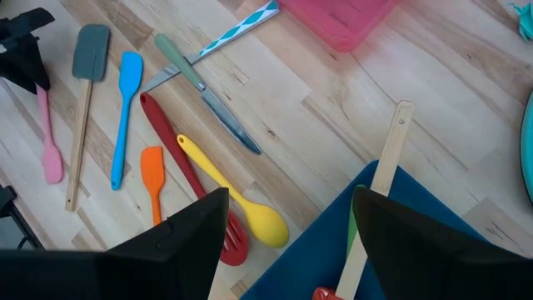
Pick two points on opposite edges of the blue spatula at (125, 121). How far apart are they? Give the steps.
Real span ≈ 20.4 cm
Edges: (118, 188), (133, 52)
Span in the image = sqrt((133 - 118)^2 + (188 - 52)^2) = 137 px
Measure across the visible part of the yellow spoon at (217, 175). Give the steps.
Real span ≈ 20.3 cm
Edges: (178, 136), (285, 243)
Span in the image = sqrt((285 - 178)^2 + (243 - 136)^2) = 151 px
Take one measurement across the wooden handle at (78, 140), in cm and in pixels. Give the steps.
Real span ≈ 21.6 cm
Edges: (68, 211), (87, 80)
Span in the image = sqrt((87 - 68)^2 + (211 - 80)^2) = 132 px
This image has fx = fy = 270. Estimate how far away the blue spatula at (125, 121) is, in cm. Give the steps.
Depth = focal length * real span / span in the image = 270 * 20.4 / 137 = 40.2 cm
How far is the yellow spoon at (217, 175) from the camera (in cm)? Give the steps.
Depth = focal length * real span / span in the image = 270 * 20.3 / 151 = 36.3 cm
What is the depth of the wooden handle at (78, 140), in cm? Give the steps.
Depth = focal length * real span / span in the image = 270 * 21.6 / 132 = 44.2 cm
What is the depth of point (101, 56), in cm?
41.0
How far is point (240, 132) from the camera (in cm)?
35.3
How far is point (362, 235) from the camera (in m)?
0.098
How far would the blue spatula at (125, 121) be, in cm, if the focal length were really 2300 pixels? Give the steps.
Depth = focal length * real span / span in the image = 2300 * 20.4 / 137 = 342.5 cm
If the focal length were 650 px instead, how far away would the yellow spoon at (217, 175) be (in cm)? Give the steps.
Depth = focal length * real span / span in the image = 650 * 20.3 / 151 = 87.4 cm
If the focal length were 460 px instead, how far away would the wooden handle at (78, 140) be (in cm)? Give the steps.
Depth = focal length * real span / span in the image = 460 * 21.6 / 132 = 75.3 cm
